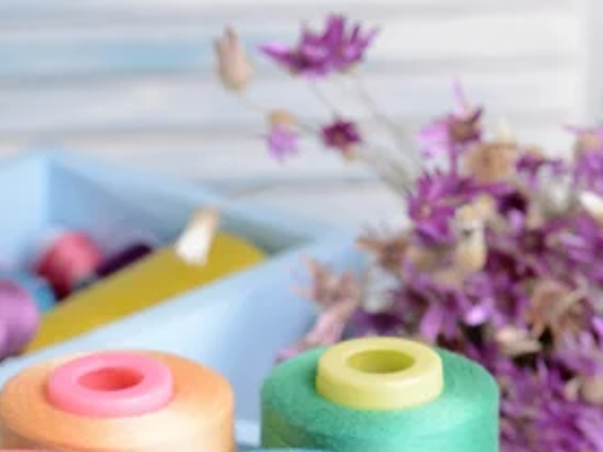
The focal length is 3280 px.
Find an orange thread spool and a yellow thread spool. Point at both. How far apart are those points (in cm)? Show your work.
Orange thread spool: pixel (122, 440), depth ≈ 81.1 cm
Yellow thread spool: pixel (142, 287), depth ≈ 112.6 cm
Offset across the image ≈ 6.3 cm
Depth offset = 112.6 − 81.1 = 31.5 cm
Distance = √(offset across the image² + depth offset²) = √(6.3² + 31.5²) = 32.1 cm
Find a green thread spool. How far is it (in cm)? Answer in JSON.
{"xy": [419, 450], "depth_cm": 81.3}
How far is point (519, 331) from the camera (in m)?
0.975
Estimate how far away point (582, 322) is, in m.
0.981
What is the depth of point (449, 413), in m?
0.817
